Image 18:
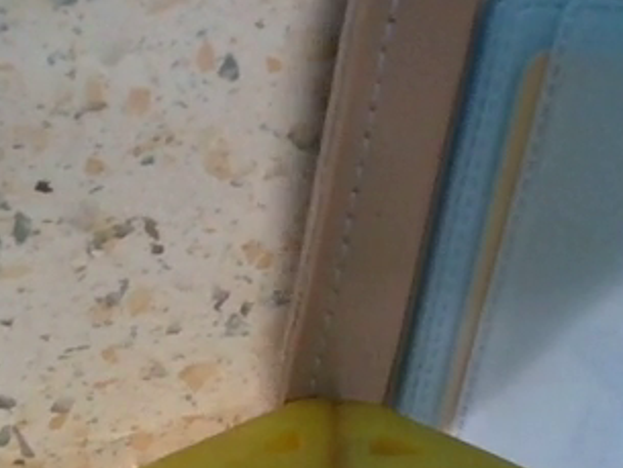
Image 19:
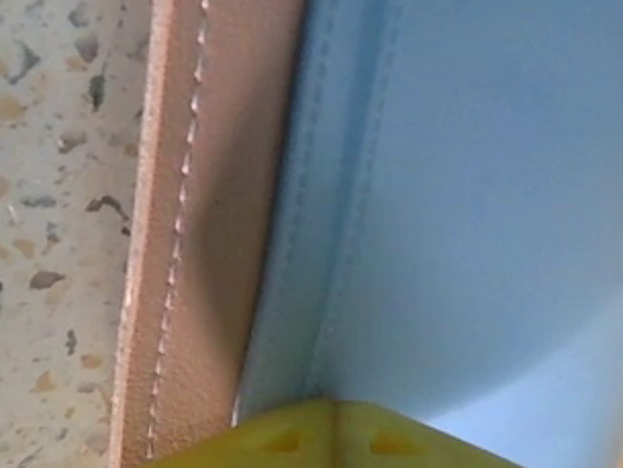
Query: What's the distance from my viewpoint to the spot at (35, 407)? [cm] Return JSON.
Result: {"estimate_cm": 8.1}
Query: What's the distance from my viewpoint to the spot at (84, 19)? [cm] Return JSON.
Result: {"estimate_cm": 6.7}
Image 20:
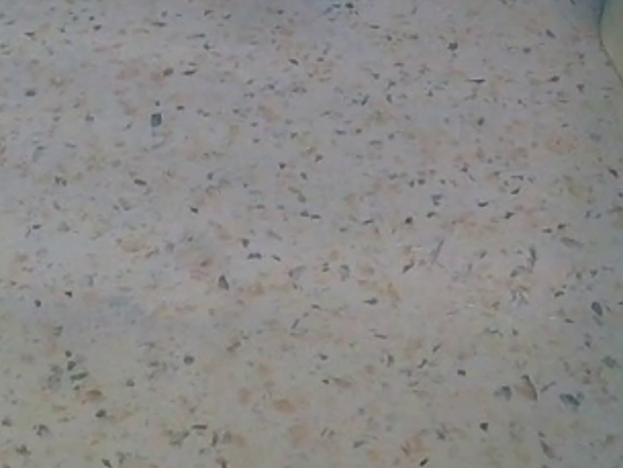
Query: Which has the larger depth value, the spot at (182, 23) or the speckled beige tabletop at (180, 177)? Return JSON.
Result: {"estimate": "spot at (182, 23)"}
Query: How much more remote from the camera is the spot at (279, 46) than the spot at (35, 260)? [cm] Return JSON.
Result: {"estimate_cm": 4.9}
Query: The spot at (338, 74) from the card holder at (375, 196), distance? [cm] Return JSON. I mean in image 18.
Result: {"estimate_cm": 1.4}
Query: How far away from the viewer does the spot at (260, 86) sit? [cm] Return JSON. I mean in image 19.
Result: {"estimate_cm": 7.2}
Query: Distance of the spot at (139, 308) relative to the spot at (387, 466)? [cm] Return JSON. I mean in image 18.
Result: {"estimate_cm": 2.9}
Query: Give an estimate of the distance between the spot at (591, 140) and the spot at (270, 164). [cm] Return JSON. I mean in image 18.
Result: {"estimate_cm": 3.7}
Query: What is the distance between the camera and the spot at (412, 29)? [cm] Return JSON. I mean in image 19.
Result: {"estimate_cm": 7.3}
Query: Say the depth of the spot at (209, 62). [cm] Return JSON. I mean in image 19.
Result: {"estimate_cm": 6.9}
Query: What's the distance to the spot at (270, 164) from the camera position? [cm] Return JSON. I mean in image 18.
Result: {"estimate_cm": 8.2}
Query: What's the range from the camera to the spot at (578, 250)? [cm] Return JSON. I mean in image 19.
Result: {"estimate_cm": 9.8}
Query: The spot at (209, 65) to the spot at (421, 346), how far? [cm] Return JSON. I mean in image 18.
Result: {"estimate_cm": 4.1}
